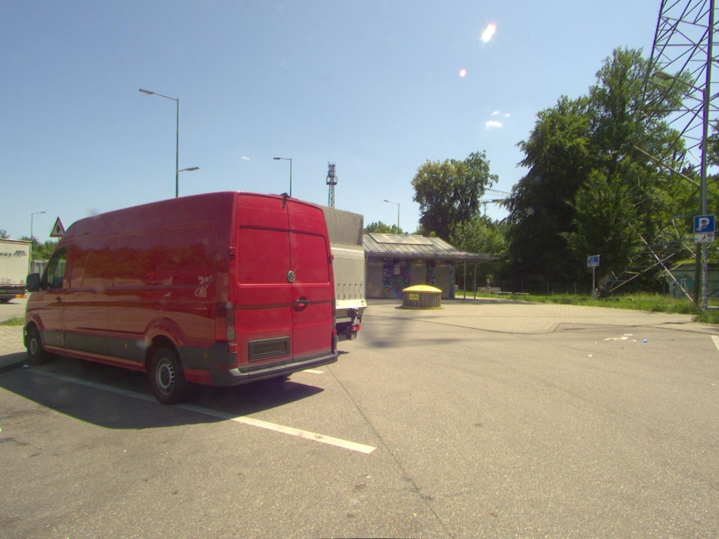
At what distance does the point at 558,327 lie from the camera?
14.4m

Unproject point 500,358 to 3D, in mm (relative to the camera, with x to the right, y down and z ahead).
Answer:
(2816, 1704, 8743)

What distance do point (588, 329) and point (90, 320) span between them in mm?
13276

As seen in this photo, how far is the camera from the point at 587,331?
13273 mm

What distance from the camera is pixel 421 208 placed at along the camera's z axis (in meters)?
68.2

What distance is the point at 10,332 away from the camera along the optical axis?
38.6 feet

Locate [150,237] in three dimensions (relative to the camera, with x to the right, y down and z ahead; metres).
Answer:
(-2.78, -0.41, 5.90)

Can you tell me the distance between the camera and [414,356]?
29.1 ft

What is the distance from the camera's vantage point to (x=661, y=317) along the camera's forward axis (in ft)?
57.2

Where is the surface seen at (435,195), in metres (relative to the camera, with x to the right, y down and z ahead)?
(10.83, -10.18, 63.22)

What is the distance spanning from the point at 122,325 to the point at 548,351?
8062 millimetres

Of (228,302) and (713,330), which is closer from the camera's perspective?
(228,302)

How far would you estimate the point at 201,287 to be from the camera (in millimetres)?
5106

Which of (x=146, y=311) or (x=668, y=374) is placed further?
(x=668, y=374)

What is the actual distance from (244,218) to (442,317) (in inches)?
541

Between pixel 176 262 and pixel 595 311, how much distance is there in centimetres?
2083

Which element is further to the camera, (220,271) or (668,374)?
(668,374)

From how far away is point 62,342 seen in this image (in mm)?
7350

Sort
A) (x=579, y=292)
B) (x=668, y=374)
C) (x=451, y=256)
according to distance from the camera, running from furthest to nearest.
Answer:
1. (x=579, y=292)
2. (x=451, y=256)
3. (x=668, y=374)

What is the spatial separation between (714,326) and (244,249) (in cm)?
1604

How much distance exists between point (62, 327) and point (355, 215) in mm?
5618

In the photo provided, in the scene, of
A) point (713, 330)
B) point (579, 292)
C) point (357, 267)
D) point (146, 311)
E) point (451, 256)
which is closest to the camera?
point (146, 311)

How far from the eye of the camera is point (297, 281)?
563 centimetres
